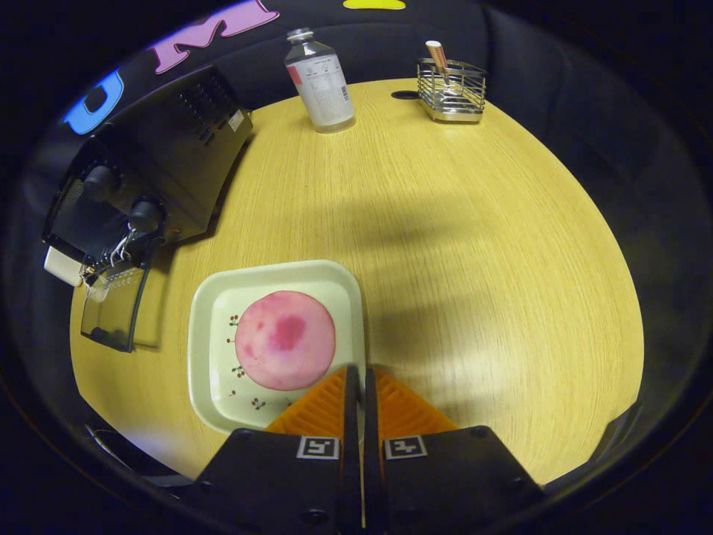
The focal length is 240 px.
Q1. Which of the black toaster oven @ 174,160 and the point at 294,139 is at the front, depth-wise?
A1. The black toaster oven @ 174,160 is closer.

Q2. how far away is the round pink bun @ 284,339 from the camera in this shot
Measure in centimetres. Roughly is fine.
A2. I'd estimate 16cm.

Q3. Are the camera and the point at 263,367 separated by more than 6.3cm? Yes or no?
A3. yes

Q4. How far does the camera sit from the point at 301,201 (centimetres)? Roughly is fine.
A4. That's 23cm.

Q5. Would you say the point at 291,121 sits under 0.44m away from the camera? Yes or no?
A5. yes

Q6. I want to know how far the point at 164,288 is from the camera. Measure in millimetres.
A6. Depth: 231mm.

